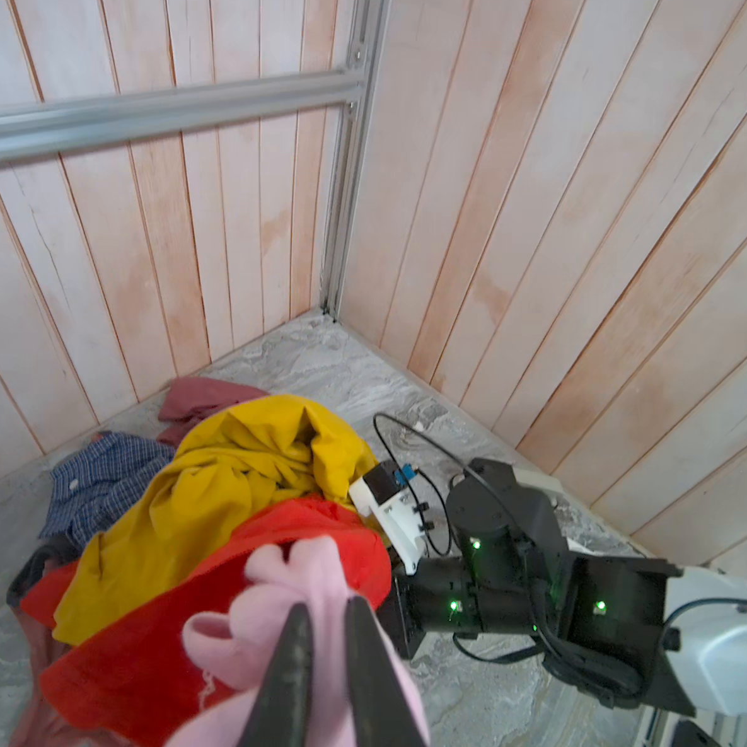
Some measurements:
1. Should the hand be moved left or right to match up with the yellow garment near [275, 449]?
left
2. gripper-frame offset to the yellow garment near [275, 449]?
left: 1.8in / down: 5.7in / forward: 10.4in
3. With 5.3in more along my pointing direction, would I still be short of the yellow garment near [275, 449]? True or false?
true
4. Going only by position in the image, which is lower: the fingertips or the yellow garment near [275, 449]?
the fingertips
